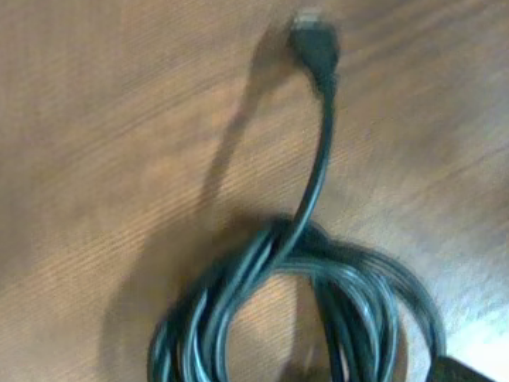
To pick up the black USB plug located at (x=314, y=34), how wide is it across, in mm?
about 22 millimeters
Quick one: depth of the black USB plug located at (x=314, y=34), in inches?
about 9 inches
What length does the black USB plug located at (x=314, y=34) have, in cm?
about 4 centimeters
